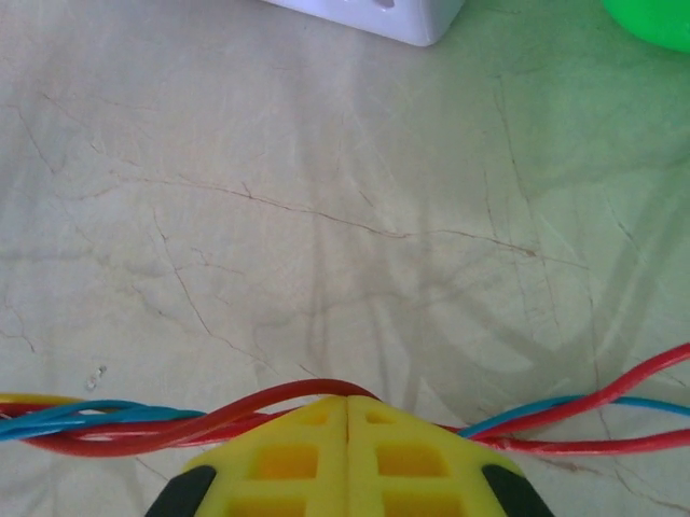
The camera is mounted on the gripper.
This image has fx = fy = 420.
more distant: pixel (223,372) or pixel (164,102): Pixel (164,102).
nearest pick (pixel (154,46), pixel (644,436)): Pixel (644,436).
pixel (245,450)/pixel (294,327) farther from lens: Pixel (294,327).
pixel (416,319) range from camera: 12 centimetres.
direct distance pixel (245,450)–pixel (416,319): 7 centimetres.
